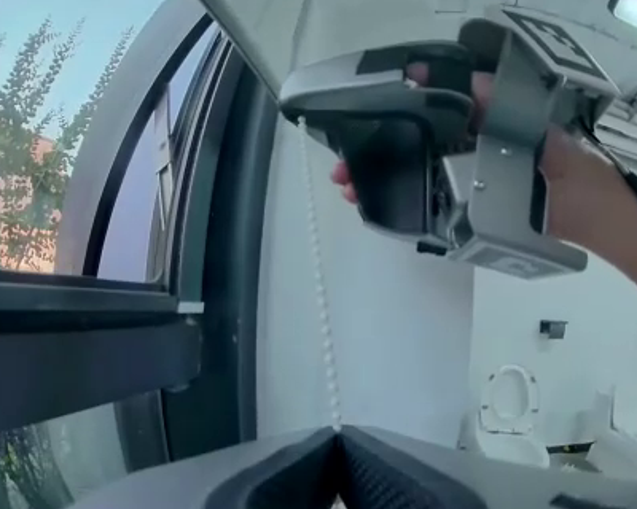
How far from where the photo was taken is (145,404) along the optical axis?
246 millimetres

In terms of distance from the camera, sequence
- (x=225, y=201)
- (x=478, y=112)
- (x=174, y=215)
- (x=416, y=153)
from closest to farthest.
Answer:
(x=478, y=112) → (x=416, y=153) → (x=174, y=215) → (x=225, y=201)

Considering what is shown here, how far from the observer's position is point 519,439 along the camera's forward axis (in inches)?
31.82

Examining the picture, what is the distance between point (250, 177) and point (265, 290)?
0.424 ft

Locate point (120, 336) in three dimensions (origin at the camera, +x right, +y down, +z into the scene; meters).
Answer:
(-0.164, 0.058, 0.159)

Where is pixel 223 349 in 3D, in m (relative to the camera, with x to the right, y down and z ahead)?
(-0.102, 0.097, 0.232)

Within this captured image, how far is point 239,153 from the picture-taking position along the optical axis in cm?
28.1

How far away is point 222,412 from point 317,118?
287mm

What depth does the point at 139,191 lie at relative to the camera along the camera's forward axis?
322 millimetres

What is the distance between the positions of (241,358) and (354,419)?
13.5 cm

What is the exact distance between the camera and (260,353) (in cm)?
25.5

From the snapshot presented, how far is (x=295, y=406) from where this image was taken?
23.0cm

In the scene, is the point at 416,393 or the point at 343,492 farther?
the point at 416,393

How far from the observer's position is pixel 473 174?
9.4 centimetres

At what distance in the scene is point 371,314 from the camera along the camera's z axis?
22.8 centimetres

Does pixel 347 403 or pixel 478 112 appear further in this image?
pixel 347 403

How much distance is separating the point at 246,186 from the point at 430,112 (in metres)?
0.20
